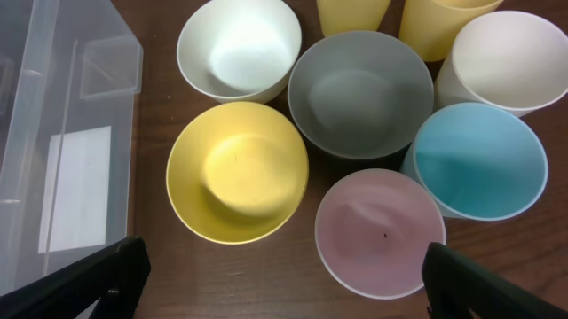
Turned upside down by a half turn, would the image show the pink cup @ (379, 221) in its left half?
Yes

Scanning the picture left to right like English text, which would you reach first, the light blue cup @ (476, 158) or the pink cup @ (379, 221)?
The pink cup

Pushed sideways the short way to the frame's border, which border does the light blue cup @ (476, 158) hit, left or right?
Right

